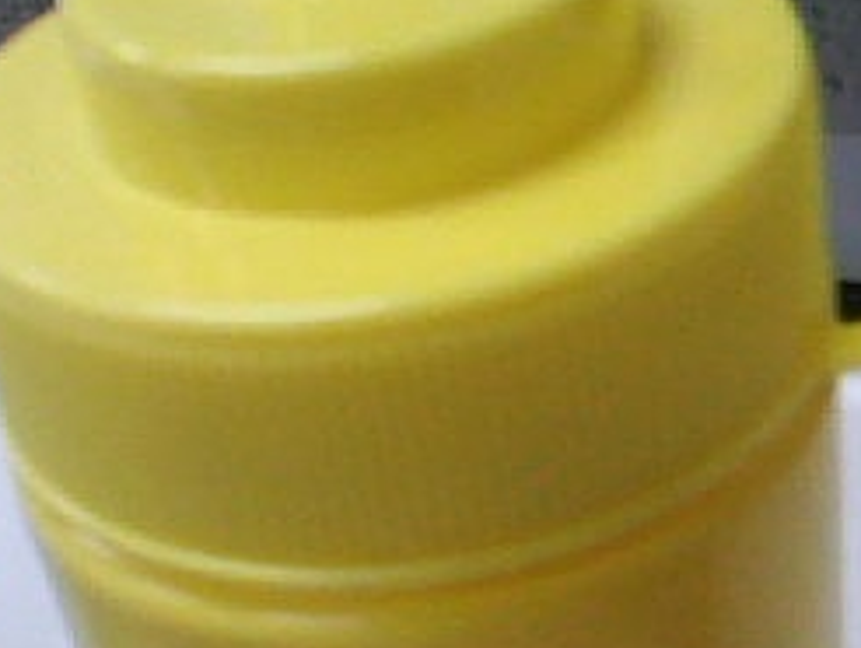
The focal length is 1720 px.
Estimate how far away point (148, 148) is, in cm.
10.4
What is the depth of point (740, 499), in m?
0.115
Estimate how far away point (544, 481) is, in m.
0.104
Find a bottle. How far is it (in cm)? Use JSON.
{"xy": [383, 236], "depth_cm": 10.0}
